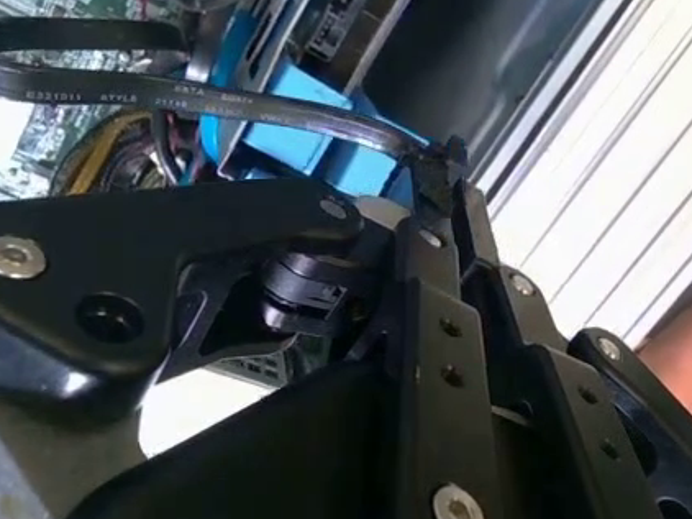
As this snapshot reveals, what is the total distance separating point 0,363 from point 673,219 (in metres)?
0.439

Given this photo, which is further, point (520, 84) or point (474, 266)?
point (520, 84)

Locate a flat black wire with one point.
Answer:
(135, 84)

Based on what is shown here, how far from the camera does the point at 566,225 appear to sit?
410 millimetres

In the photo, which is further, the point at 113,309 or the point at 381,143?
the point at 381,143

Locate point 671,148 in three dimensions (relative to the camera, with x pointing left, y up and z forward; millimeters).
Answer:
(-208, 71, 393)

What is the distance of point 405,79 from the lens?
27.7 cm

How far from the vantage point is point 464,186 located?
0.492ft

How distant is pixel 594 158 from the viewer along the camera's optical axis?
1.276 feet

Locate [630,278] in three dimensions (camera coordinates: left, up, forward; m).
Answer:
(-0.201, -0.014, 0.442)

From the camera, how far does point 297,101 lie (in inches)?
5.79

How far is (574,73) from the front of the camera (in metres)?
0.181

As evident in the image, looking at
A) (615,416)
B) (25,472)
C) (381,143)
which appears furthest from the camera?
(381,143)

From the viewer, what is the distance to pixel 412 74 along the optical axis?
273 millimetres

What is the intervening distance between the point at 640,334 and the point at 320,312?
42.8 cm

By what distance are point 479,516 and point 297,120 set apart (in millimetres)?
103

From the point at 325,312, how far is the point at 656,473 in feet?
0.191

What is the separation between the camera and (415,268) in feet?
0.353
